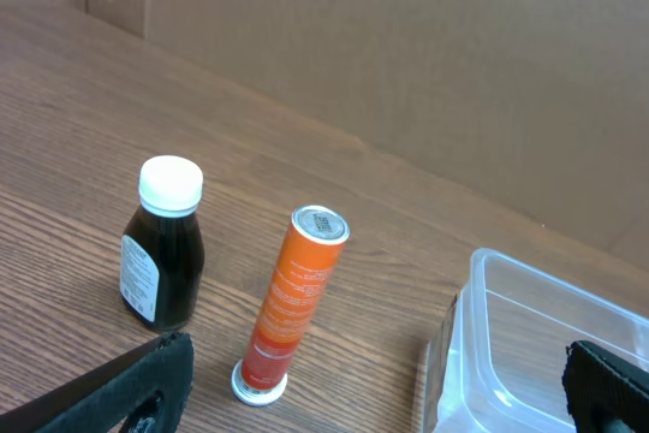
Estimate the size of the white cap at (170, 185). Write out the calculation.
Physical size ~ 3.4 cm
Endpoints: (167, 217), (173, 156)
Size in the image = sqrt((173 - 167)**2 + (217 - 156)**2) = 61 px
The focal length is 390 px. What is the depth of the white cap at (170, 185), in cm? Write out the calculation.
Distance from the camera = focal length * physical size / size in the image = 390 * 3.4 / 61 = 21.7 cm
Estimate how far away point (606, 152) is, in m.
0.56
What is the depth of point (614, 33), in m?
0.48
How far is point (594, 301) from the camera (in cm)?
27.9
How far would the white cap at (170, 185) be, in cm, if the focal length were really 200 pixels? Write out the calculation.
Distance from the camera = focal length * physical size / size in the image = 200 * 3.4 / 61 = 11.1 cm
